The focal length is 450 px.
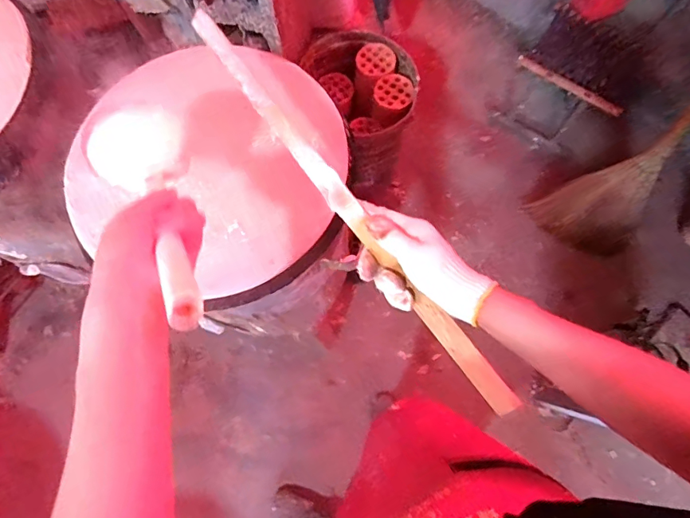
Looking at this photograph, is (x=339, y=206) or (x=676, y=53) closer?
(x=339, y=206)

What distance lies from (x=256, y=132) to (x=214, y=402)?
0.93m

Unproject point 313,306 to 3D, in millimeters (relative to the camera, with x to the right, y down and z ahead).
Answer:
(-63, 92, 885)

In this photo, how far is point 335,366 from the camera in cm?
128.8

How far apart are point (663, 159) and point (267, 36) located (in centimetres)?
113.4

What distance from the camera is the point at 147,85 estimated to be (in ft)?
2.09

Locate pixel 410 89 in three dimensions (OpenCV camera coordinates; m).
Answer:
(0.159, -0.412, 1.070)

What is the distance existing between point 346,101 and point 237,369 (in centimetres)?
81.3

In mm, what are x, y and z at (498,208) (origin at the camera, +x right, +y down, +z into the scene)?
(490, -164, 1437)

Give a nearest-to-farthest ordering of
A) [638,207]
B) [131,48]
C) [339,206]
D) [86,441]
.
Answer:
[86,441], [339,206], [131,48], [638,207]

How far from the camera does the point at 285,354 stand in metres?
1.32

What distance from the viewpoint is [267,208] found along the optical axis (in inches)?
22.50

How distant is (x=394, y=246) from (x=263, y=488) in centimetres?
107.1

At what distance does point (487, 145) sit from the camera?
1491 mm

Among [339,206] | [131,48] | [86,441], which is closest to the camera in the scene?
[86,441]

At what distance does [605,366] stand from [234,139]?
0.49 metres

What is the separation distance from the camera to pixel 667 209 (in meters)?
1.36

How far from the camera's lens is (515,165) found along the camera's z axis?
4.737 feet

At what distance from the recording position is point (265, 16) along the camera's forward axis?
0.88 metres

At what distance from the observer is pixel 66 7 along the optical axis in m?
1.04

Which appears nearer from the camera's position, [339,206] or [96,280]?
[96,280]

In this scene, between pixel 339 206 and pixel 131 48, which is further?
pixel 131 48

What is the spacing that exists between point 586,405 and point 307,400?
0.99 metres
